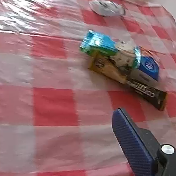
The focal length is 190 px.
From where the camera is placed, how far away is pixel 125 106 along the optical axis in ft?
0.916

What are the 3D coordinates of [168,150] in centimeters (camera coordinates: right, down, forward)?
(4.0, 3.1, 8.2)

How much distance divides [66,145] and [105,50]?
15.8 centimetres

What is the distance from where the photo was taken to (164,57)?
0.416 m

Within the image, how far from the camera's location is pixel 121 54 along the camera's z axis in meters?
0.294

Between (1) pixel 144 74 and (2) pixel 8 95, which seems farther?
(1) pixel 144 74

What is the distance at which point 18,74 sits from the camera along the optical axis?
238mm

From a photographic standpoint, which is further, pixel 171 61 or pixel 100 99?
pixel 171 61

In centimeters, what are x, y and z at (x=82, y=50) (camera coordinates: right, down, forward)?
(-0.9, -6.0, 29.9)

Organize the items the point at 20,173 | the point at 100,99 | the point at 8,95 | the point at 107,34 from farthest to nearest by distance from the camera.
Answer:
the point at 107,34, the point at 100,99, the point at 8,95, the point at 20,173

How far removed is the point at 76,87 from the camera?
265mm

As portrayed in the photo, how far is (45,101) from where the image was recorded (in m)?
0.232

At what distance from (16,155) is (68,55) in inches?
6.98

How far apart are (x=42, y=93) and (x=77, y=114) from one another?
53 mm

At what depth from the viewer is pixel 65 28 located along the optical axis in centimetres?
33.5

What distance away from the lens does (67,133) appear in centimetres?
21.8

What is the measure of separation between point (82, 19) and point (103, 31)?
0.170 ft
